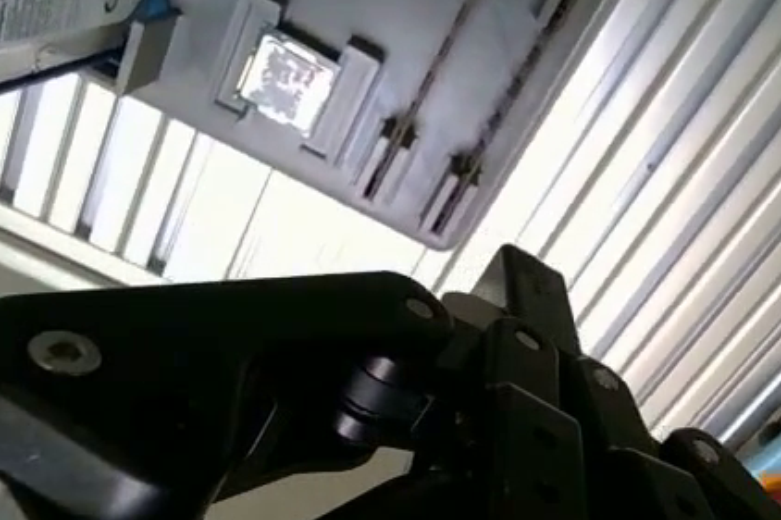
Query: Find the distance between the processor chip and the camera.
Options: 0.747 m | 0.215 m | 0.326 m | 0.493 m
Result: 0.326 m
Query: Not the length, the width: how wide is the processor chip?
Options: 0.037 m | 0.018 m
Result: 0.037 m
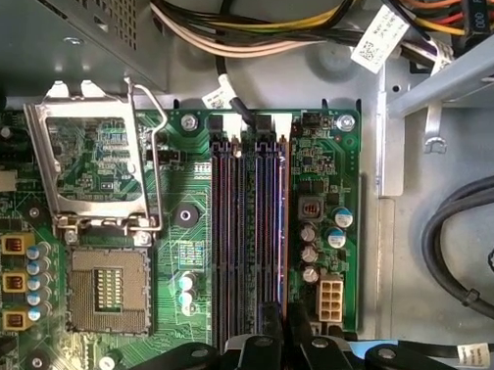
Query: Find the distance between the motherboard and the camera.
Options: 0.046 m | 0.186 m | 0.093 m | 0.373 m
Result: 0.186 m
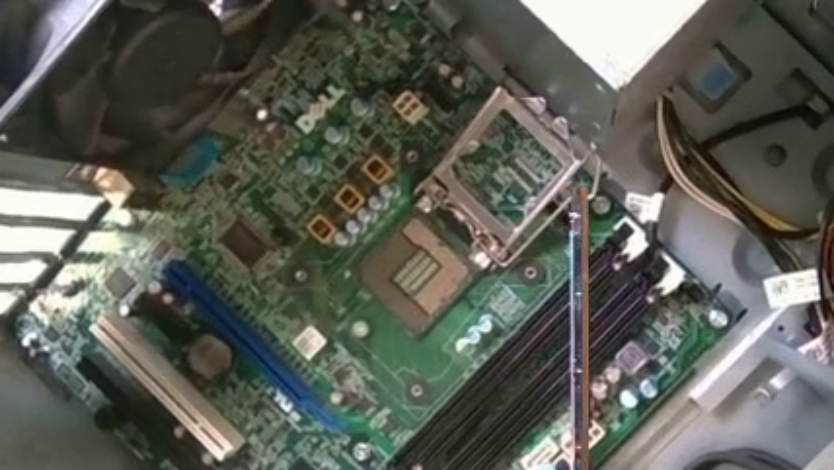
Query: Find the distance between the processor chip at (x=416, y=275) and the camera.
Options: 0.081 m | 0.168 m | 0.349 m | 0.039 m
Result: 0.349 m
